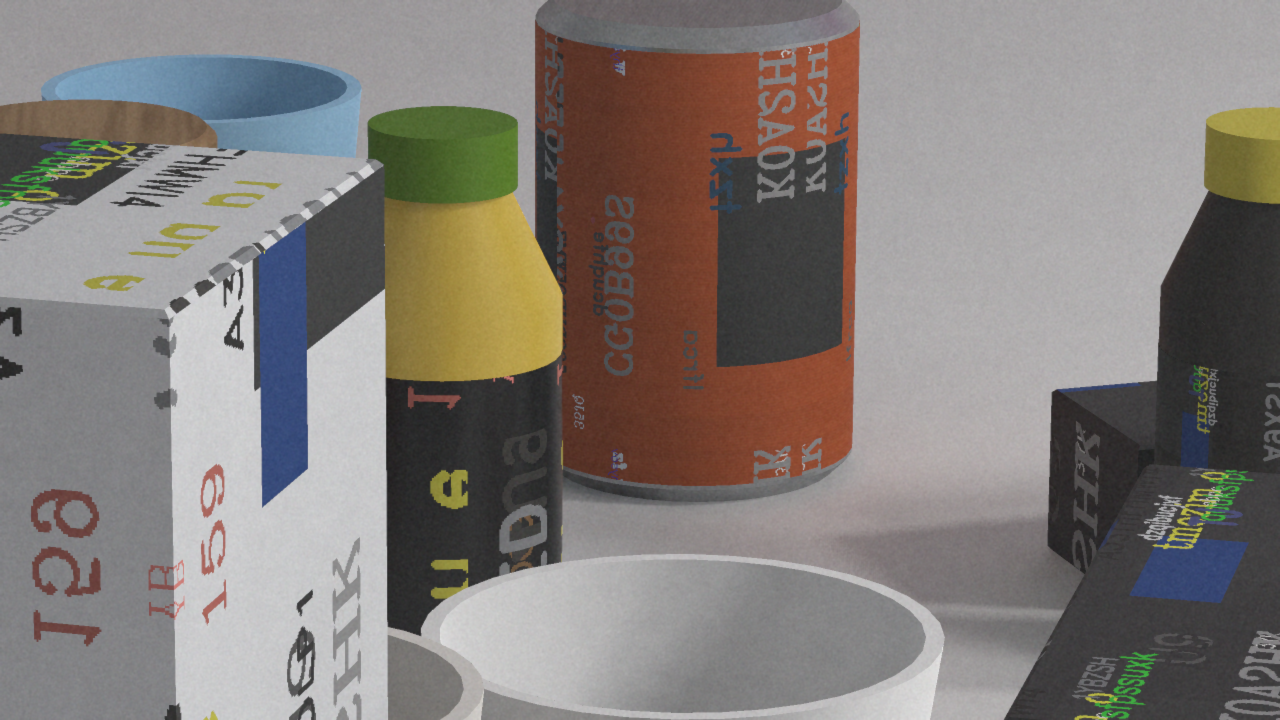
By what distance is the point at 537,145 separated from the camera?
1.210m

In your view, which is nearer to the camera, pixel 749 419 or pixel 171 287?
pixel 171 287

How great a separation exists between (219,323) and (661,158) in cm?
61.7

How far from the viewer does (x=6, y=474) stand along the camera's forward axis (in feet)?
1.843

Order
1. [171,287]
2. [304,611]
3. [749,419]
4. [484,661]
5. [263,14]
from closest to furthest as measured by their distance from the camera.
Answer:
[171,287]
[304,611]
[484,661]
[749,419]
[263,14]

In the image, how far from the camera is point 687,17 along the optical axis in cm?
118.8

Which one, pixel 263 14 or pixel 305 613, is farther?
pixel 263 14

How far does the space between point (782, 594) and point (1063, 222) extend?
0.594m

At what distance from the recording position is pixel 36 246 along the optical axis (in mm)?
578

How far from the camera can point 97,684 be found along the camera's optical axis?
565 mm

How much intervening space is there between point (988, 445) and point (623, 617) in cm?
37.6

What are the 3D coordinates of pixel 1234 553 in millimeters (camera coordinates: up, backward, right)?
(-22, -597, 67)

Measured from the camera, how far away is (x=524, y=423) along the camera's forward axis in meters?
1.056

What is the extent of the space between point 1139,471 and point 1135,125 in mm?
470

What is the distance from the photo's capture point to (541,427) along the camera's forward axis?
106.1 centimetres

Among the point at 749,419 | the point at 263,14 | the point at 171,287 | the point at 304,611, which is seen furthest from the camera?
the point at 263,14

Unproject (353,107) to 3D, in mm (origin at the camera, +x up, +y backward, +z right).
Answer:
(53, -1113, -60)

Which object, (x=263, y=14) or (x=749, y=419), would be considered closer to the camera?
(x=749, y=419)

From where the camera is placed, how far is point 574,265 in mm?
1200

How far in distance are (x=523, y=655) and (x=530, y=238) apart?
19.8cm

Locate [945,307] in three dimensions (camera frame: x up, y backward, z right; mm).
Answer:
(14, -1374, 79)

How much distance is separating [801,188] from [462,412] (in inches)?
6.53

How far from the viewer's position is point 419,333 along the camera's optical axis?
1.045 m
